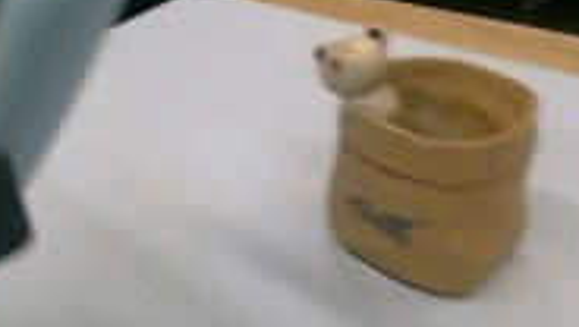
**Question:** I want to know how far the spot at pixel column 149, row 262 is from the camera. In m, please. Number only.
**Answer:** 0.327

**Question:** Of the spot at pixel column 193, row 155 and the spot at pixel column 190, row 256, is the latter farther from the camera? Write 1 for yes and 0 for no.
**Answer:** 0

**Question:** For this photo, is the spot at pixel column 394, row 325 or the spot at pixel column 259, row 143 closer to the camera?
**Answer:** spot at pixel column 394, row 325

**Question:** Please tell me the depth of the spot at pixel column 549, row 209 as seen from the camera. In m, please. Number only.
**Answer:** 0.342

**Question:** How far into the scene is the spot at pixel column 42, row 246, counting from the camera in m? Number only.
**Answer:** 0.340

**Question:** How far is the spot at pixel column 259, row 143 from the spot at pixel column 149, row 262 in m? Number only.
**Answer:** 0.113

